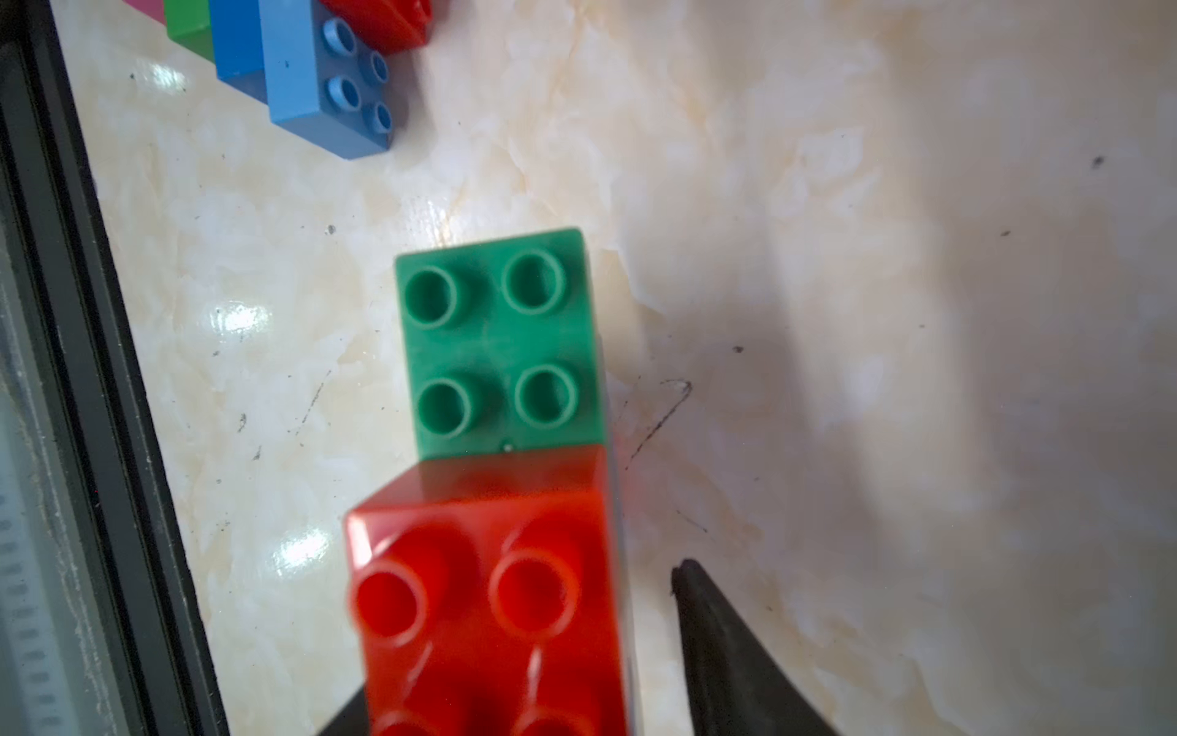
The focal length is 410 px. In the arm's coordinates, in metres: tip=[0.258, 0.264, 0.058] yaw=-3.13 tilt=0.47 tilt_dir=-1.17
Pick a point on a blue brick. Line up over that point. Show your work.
Blue brick: pixel (239, 47)
Going straight down, the gripper lands at: (604, 506)
Offset right in the picture ≈ -0.112 m
Offset up in the picture ≈ 0.138 m
Picture right, in the arm's axes = (cos(yaw), sin(yaw)) = (cos(-3.13), sin(-3.13)) = (-1.000, -0.012)
Picture up, in the arm's axes = (-sin(yaw), cos(yaw)) = (0.012, -1.000)
Move = offset right × picture right + offset up × picture up = -0.112 × (-1.000, -0.012) + 0.138 × (0.012, -1.000) = (0.114, -0.137) m
Target = tip + move = (0.258, 0.264) + (0.114, -0.137) = (0.372, 0.127) m
Distance to move = √(0.114² + (-0.137)²) = 0.178 m
Lined up already (within 0.02 m)? 0.178 ≥ 0.02, so no
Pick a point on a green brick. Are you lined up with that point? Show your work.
Green brick: pixel (496, 302)
Going straight down, the gripper lands at: (604, 506)
Offset right in the picture ≈ -0.008 m
Offset up in the picture ≈ 0.059 m
Picture right, in the arm's axes = (cos(yaw), sin(yaw)) = (cos(-3.13), sin(-3.13)) = (-1.000, -0.012)
Picture up, in the arm's axes = (-sin(yaw), cos(yaw)) = (0.012, -1.000)
Move = offset right × picture right + offset up × picture up = -0.008 × (-1.000, -0.012) + 0.059 × (0.012, -1.000) = (0.009, -0.059) m
Target = tip + move = (0.258, 0.264) + (0.009, -0.059) = (0.267, 0.205) m
Distance to move = √(0.009² + (-0.059)²) = 0.060 m
Lined up (within 0.02 m)? 0.060 ≥ 0.02, so no
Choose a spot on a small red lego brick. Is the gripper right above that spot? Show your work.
Small red lego brick: pixel (390, 24)
Going straight down, the gripper lands at: (604, 506)
Offset right in the picture ≈ -0.071 m
Offset up in the picture ≈ 0.152 m
Picture right, in the arm's axes = (cos(yaw), sin(yaw)) = (cos(-3.13), sin(-3.13)) = (-1.000, -0.012)
Picture up, in the arm's axes = (-sin(yaw), cos(yaw)) = (0.012, -1.000)
Move = offset right × picture right + offset up × picture up = -0.071 × (-1.000, -0.012) + 0.152 × (0.012, -1.000) = (0.073, -0.151) m
Target = tip + move = (0.258, 0.264) + (0.073, -0.151) = (0.331, 0.113) m
Distance to move = √(0.073² + (-0.151)²) = 0.168 m
Lined up (within 0.02 m)? 0.168 ≥ 0.02, so no
